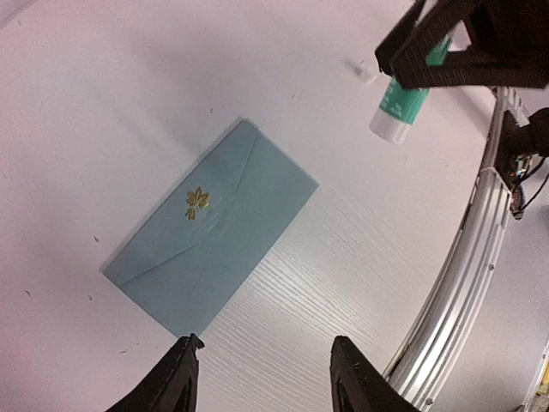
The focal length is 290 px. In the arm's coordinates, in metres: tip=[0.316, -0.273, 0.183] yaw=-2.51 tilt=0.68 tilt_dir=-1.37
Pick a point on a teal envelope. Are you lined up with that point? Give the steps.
Teal envelope: at (182, 266)
Spot straight below the gripper: (204, 287)
Gap right in the picture ~ -0.022 m
Gap up in the picture ~ 0.020 m
Picture right, in the arm's axes = (cos(yaw), sin(yaw)) = (cos(-2.51), sin(-2.51)) = (-0.807, -0.590)
Picture up, in the arm's axes = (-sin(yaw), cos(yaw)) = (0.590, -0.807)
Move = gap right * picture right + gap up * picture up = -0.022 * (-0.807, -0.590) + 0.020 * (0.590, -0.807) = (0.030, -0.003) m
Goal = tip + move = (0.316, -0.273) + (0.030, -0.003) = (0.346, -0.276) m
Length of the move = sqrt(0.030**2 + (-0.003)**2) = 0.030 m
Lined up (within 0.02 m)? 0.030 >= 0.02, so no
